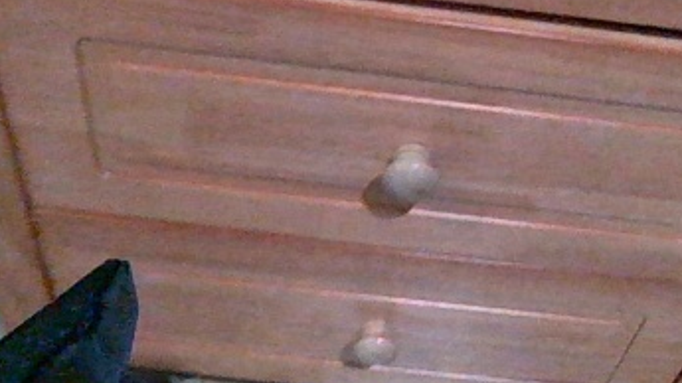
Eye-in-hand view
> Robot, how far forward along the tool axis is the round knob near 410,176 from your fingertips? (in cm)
approximately 20.8cm
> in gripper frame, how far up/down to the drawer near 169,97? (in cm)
down: 9.1cm
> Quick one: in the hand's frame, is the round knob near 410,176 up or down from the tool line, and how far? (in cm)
down: 11.9cm
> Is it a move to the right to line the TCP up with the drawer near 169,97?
no
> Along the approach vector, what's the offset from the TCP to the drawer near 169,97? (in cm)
approximately 22.8cm
